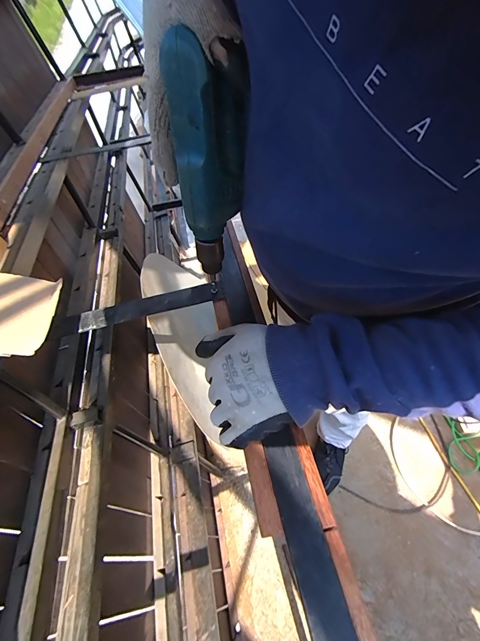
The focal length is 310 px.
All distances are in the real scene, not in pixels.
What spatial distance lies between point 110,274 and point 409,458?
1.117m

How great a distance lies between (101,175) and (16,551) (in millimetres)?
1192

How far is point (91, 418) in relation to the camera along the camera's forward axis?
560 mm

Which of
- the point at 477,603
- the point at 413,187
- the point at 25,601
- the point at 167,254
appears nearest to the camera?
the point at 413,187

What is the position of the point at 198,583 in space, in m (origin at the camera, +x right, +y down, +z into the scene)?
(-0.091, 0.567, 0.666)

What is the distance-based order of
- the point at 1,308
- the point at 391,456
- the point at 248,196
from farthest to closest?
the point at 391,456 → the point at 1,308 → the point at 248,196

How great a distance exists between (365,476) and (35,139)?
1366 millimetres

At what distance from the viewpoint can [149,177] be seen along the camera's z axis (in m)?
1.901

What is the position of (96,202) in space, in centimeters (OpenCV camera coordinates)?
(-47.7, -39.3, 102.5)

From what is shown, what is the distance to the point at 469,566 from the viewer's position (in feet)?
2.746

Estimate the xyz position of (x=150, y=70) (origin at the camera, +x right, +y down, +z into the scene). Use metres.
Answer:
(-0.075, -0.208, 0.256)

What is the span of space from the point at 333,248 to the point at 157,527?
74.2 centimetres

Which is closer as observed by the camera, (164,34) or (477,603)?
(164,34)

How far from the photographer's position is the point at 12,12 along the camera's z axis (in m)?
0.946

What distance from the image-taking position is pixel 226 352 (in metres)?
0.291

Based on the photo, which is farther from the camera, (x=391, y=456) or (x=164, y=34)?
(x=391, y=456)

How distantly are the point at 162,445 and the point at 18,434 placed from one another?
1.279ft

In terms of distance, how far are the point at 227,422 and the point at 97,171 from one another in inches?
48.71

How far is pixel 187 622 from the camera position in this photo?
2.061 feet

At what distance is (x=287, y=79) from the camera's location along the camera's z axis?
19.0cm

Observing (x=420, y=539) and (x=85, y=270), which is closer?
(x=85, y=270)

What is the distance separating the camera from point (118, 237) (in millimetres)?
953

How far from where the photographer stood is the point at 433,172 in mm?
144
